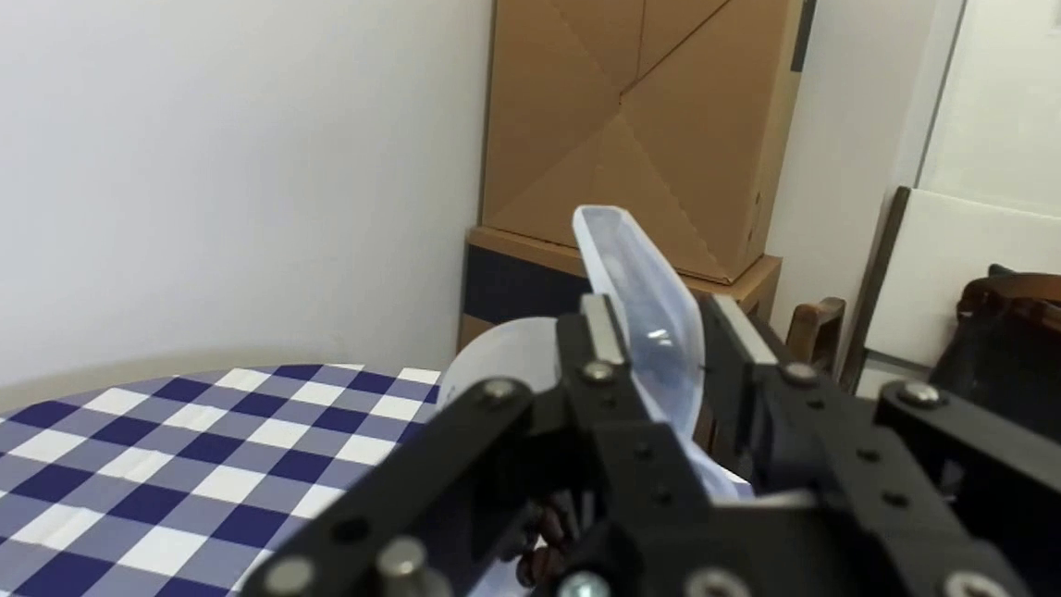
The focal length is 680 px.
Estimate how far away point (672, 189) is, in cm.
118.0
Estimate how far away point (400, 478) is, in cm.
10.0
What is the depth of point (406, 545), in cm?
8.8
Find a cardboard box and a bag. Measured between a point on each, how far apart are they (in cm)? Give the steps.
Cardboard box: pixel (651, 29), depth ≈ 112.6 cm
Bag: pixel (1030, 364), depth ≈ 103.0 cm
Difference in the image plane ≈ 77.7 cm
Depth difference = 112.6 − 103.0 = 9.6 cm
Total distance = √(difference in the image plane² + depth difference²) = √(77.7² + 9.6²) = 78.3 cm
